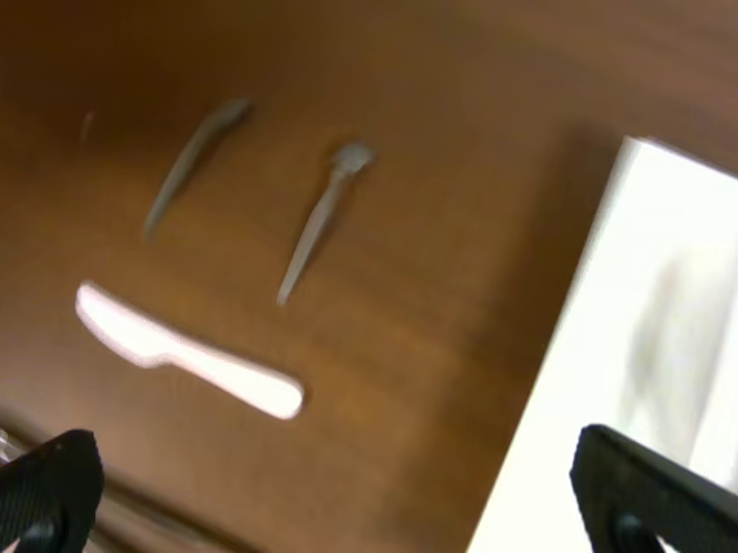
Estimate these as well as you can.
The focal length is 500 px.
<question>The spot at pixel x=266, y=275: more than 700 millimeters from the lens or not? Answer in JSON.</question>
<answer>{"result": false}</answer>
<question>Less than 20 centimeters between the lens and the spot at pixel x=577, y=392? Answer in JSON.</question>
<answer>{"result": false}</answer>
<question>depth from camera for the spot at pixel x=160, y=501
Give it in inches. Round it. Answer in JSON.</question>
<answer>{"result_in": 12}</answer>
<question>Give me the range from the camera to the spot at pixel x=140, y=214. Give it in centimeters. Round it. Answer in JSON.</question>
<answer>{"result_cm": 36}</answer>
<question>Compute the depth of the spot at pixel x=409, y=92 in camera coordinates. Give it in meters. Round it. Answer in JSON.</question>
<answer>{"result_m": 0.41}</answer>
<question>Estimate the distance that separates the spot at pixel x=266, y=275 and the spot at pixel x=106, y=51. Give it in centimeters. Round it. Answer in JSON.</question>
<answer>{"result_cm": 25}</answer>
